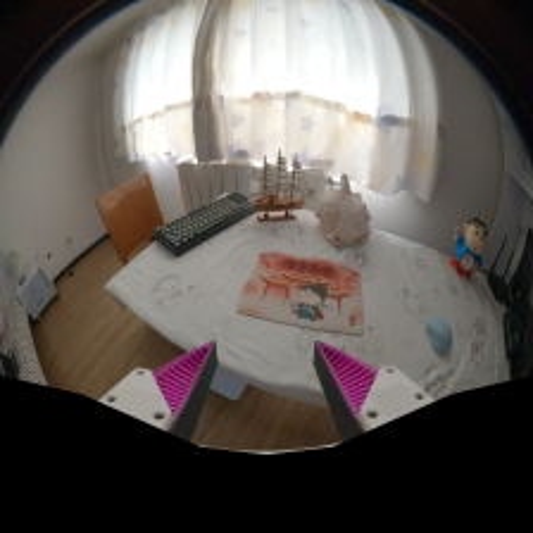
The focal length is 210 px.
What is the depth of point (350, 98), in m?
0.523
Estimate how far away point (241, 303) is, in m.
0.417
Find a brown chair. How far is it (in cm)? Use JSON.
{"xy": [129, 215], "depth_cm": 86.1}
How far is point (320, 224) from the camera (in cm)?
63.4
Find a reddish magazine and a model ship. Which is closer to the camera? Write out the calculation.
Reddish magazine: pixel (303, 291), depth ≈ 44.7 cm
Model ship: pixel (279, 186), depth ≈ 59.9 cm
Depths: 44.7 < 59.9
Answer: reddish magazine
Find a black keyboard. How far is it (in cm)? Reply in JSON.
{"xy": [203, 222], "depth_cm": 58.7}
